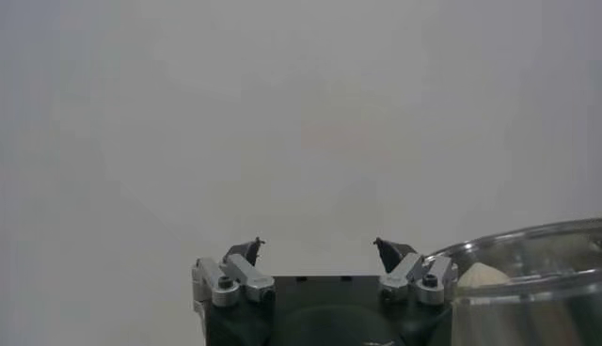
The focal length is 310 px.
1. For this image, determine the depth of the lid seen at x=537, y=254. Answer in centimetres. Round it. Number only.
46
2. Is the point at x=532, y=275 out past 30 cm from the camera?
yes
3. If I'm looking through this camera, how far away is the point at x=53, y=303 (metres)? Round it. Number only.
0.59
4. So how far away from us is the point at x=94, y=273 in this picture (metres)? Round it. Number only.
0.60
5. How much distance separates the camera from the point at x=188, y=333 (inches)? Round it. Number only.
24
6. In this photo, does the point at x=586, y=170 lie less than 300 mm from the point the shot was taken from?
no
